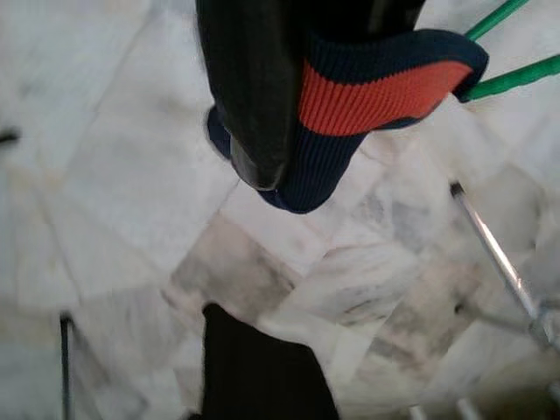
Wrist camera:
How far does the spot at (130, 332) lie from the point of view of this shot? Reply in plain English.
I'd say 0.949 m.
What is the range offset of the spot at (338, 310) behind the spot at (49, 164)? Reply in plain English.
Depth difference is 0.280 m.
From this vantage point, how far off is the spot at (260, 301)? Reply in plain English.
Looks like 0.952 m.
Depth to the spot at (70, 217), please. Reply in plain English.
Roughly 0.788 m from the viewpoint.
Is the separation between the spot at (456, 196) and the camera under 2 m? Write 1 for yes and 0 for no.
1
